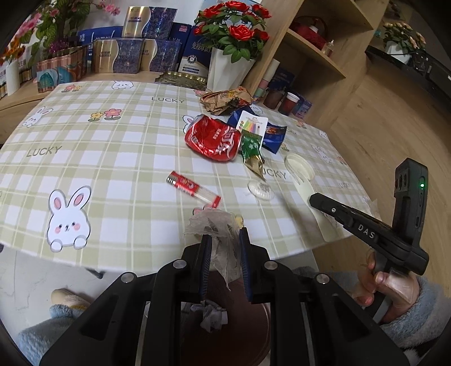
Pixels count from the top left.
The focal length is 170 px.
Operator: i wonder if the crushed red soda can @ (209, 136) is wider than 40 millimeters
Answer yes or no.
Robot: yes
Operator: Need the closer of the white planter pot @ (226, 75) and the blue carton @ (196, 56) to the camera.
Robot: Looks like the white planter pot.
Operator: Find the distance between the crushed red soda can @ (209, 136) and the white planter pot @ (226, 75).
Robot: Close to 419 millimeters.
